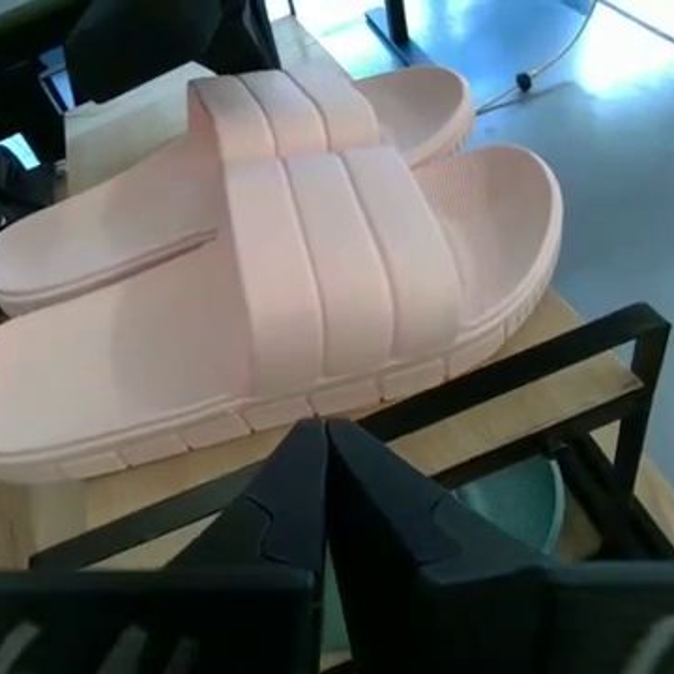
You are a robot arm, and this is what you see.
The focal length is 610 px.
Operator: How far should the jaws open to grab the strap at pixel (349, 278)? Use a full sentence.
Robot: In reality, the strap at pixel (349, 278) is 6.5cm wide.
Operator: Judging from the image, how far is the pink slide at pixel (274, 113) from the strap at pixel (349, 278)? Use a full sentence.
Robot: The vector from the pink slide at pixel (274, 113) to the strap at pixel (349, 278) has a length of 9.3cm.
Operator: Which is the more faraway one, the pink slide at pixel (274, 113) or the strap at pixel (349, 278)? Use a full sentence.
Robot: Out of the pink slide at pixel (274, 113) and the strap at pixel (349, 278), the one further from the camera is the pink slide.
